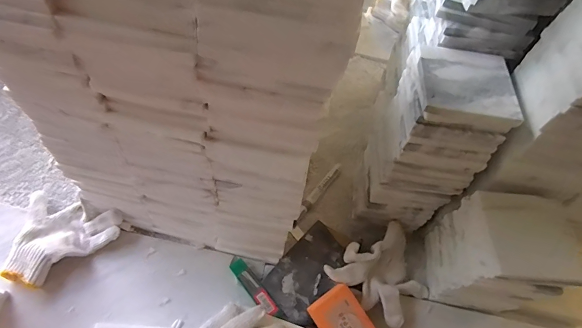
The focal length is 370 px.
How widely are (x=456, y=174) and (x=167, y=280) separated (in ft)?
1.40

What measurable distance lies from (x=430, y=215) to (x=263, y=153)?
330 mm

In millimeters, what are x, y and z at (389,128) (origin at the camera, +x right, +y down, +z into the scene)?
(134, -49, 511)

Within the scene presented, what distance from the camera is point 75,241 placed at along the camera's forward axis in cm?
53.0

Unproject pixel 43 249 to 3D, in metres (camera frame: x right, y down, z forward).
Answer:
(-0.352, 0.122, 0.503)

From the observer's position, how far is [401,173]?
0.48m

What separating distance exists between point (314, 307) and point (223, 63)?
1.201 feet

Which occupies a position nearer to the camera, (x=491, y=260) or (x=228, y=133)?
(x=228, y=133)

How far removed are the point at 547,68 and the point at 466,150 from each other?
0.365 ft

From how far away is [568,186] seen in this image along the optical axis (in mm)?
456

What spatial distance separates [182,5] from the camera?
0.732 ft

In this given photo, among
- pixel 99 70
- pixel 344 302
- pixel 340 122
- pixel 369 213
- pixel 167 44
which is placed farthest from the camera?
pixel 340 122

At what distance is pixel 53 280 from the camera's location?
1.689 ft

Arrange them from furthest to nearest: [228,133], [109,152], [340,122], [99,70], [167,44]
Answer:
[340,122], [109,152], [228,133], [99,70], [167,44]

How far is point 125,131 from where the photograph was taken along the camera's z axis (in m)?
0.37

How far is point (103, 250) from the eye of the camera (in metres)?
0.54

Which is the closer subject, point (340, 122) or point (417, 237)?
point (417, 237)

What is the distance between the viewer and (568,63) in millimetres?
358

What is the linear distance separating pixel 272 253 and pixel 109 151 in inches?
10.57

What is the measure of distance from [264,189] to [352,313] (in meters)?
0.22

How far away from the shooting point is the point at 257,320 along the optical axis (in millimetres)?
434

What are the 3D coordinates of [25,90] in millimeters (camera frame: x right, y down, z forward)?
(-260, -72, 342)

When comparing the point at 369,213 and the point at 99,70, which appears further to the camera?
the point at 369,213
